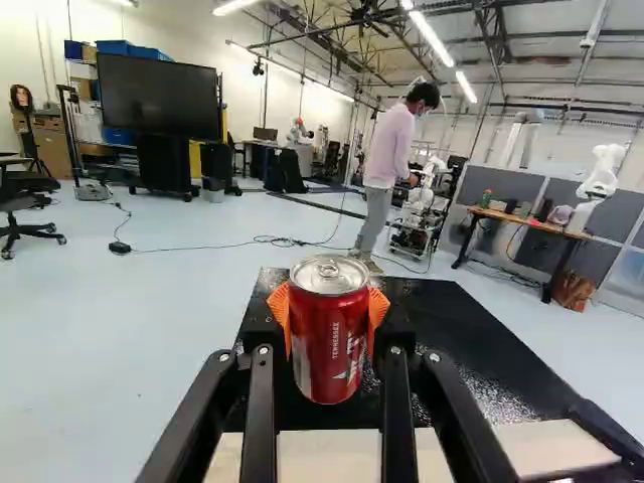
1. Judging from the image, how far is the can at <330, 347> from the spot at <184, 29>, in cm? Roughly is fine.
714 centimetres.
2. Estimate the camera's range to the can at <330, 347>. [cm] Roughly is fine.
15 centimetres.
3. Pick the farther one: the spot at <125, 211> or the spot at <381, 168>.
The spot at <125, 211>.
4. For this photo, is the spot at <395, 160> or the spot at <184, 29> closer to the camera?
The spot at <395, 160>.
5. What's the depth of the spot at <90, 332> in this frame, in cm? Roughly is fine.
124 centimetres.
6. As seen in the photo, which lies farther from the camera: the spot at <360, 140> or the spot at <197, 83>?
The spot at <360, 140>.
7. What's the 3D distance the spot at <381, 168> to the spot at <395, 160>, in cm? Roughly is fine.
13 centimetres.
